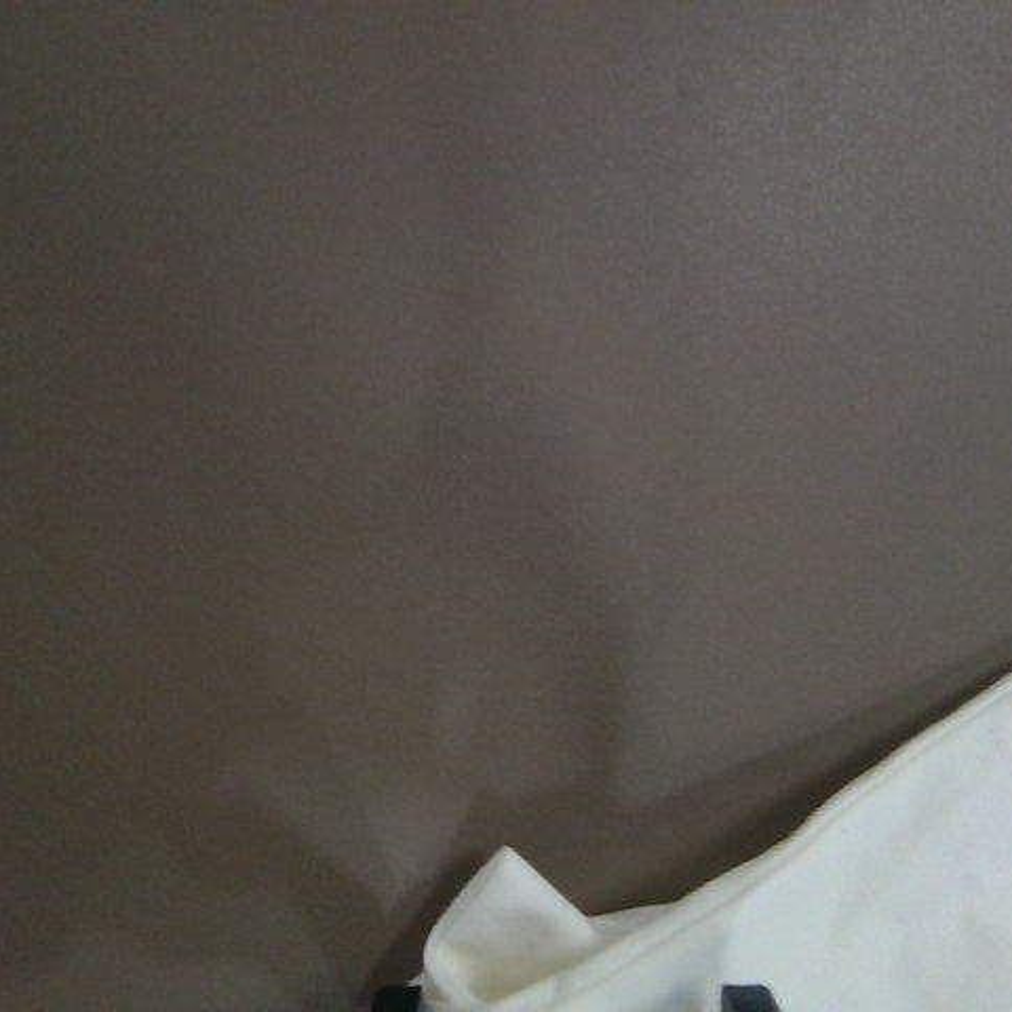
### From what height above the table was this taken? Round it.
6 inches

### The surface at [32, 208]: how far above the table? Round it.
0 inches

